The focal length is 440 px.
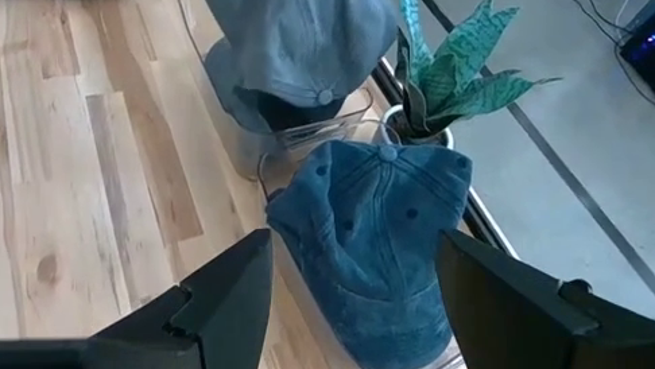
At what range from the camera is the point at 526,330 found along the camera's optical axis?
0.07 m

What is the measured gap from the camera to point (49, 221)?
0.46m

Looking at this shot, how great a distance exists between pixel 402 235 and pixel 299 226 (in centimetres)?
9.6

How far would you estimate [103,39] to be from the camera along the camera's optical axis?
0.61m

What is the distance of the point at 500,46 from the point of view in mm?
2297

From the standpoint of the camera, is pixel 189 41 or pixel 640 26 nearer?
pixel 189 41

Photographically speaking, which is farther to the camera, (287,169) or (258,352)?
(287,169)

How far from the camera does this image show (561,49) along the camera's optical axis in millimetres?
2415

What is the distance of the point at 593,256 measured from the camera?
166.6 centimetres

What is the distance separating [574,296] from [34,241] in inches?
20.05

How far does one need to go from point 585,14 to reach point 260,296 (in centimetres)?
325.0

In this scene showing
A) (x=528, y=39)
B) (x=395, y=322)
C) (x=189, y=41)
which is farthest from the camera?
(x=528, y=39)

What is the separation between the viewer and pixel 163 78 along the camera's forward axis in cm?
59.9

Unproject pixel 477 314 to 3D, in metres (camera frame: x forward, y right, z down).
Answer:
(0.086, 0.029, 0.025)

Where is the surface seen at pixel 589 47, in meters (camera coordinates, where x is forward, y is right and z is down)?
(2.487, 1.505, -0.787)

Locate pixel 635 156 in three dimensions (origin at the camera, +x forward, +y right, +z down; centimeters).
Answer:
(204.0, 143.7, -13.0)

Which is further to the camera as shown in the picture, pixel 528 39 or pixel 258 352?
pixel 528 39

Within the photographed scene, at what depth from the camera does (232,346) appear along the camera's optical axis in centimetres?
7.1

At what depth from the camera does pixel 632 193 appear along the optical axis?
189.9 centimetres

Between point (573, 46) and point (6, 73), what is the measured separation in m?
2.70

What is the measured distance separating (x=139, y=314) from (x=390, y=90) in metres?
0.65

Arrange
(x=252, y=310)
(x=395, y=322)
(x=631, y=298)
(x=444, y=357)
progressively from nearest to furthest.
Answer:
1. (x=252, y=310)
2. (x=395, y=322)
3. (x=444, y=357)
4. (x=631, y=298)

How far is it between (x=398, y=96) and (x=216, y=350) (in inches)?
24.78
